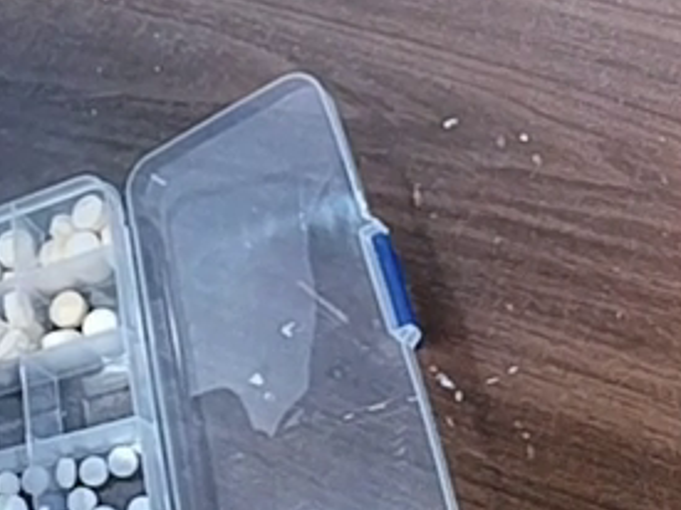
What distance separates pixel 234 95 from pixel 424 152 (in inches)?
2.55

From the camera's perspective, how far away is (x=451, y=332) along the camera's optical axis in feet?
0.703

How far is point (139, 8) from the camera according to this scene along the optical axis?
0.285 m

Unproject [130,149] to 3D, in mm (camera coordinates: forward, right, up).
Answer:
(259, -66, 33)

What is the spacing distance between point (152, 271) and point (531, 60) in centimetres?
12.7

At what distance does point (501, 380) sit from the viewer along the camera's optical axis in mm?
207

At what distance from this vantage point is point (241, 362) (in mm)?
221

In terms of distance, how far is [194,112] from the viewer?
0.260 metres

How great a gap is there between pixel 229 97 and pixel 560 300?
0.393ft

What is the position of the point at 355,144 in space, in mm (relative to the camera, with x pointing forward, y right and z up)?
(243, 4, 32)

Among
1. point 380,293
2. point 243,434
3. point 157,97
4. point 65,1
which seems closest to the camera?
point 380,293

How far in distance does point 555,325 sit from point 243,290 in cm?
8.4

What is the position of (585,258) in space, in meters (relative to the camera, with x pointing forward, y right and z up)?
(0.215, 0.064, -0.001)

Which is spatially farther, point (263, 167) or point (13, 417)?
point (263, 167)

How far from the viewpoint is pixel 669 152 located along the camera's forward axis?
0.729ft

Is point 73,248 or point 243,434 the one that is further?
point 73,248

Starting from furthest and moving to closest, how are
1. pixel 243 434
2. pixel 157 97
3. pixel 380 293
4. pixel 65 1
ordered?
pixel 65 1, pixel 157 97, pixel 243 434, pixel 380 293

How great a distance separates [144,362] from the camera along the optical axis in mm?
213

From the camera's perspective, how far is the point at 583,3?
9.75 inches

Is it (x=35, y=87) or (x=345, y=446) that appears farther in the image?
(x=35, y=87)

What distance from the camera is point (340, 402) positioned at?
0.694 feet

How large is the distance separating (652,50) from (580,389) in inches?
4.11

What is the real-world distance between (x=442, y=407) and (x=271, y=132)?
0.096 metres
